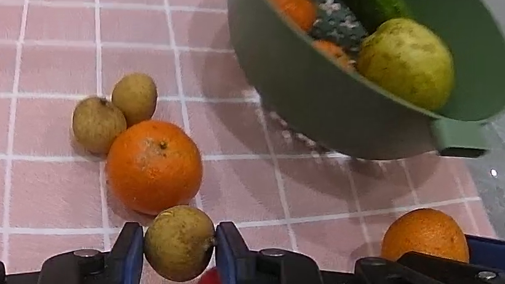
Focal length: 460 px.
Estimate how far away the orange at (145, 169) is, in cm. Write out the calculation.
True size ≈ 4.2 cm
Edge pixels: (109, 184), (197, 148)
Size in pixels = sqrt((197 - 109)^2 + (184 - 148)^2) = 95 px
Depth = focal length * true size / size in pixels = 460 * 4.2 / 95 = 20.3 cm
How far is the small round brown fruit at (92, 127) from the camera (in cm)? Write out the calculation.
True size ≈ 2.5 cm
Edge pixels: (79, 144), (111, 104)
Size in pixels = sqrt((111 - 79)^2 + (144 - 104)^2) = 51 px
Depth = focal length * true size / size in pixels = 460 * 2.5 / 51 = 22.5 cm
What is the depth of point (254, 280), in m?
0.10
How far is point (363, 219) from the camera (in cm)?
24.6
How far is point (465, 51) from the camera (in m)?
0.28
